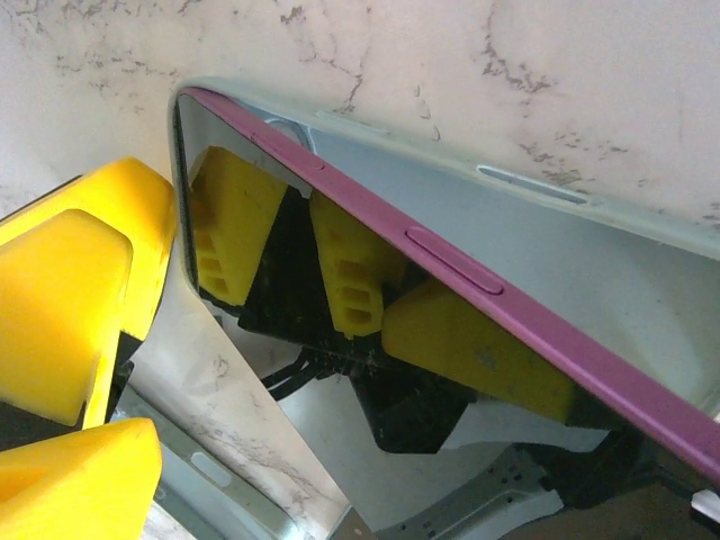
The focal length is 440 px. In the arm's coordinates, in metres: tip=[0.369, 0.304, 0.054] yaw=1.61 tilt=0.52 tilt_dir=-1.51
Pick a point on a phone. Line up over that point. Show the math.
Phone: pixel (304, 258)
Spot straight below the gripper: (386, 411)
Error right in the picture: about -0.023 m
Error up in the picture: about 0.034 m
Picture right, in the arm's axes = (cos(yaw), sin(yaw)) = (cos(1.61), sin(1.61)) = (-0.039, 0.999)
Picture up, in the arm's axes = (-sin(yaw), cos(yaw)) = (-0.999, -0.039)
Move = error right * picture right + error up * picture up = -0.023 * (-0.039, 0.999) + 0.034 * (-0.999, -0.039) = (-0.033, -0.024) m
Target = tip + move = (0.369, 0.304) + (-0.033, -0.024) = (0.336, 0.280) m
Distance to move = sqrt((-0.033)^2 + (-0.024)^2) = 0.041 m
Lined up to begin with (within 0.02 m)? 0.041 >= 0.02, so no
